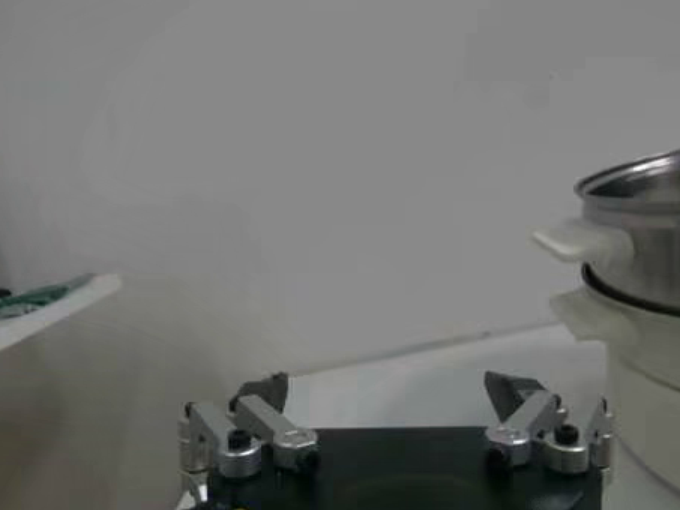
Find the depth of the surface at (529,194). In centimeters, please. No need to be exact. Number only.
64
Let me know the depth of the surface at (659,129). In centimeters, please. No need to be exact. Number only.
61
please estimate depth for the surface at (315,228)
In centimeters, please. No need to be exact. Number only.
68
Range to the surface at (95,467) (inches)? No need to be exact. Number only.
31
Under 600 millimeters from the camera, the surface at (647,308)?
Yep
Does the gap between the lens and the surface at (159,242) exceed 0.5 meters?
Yep
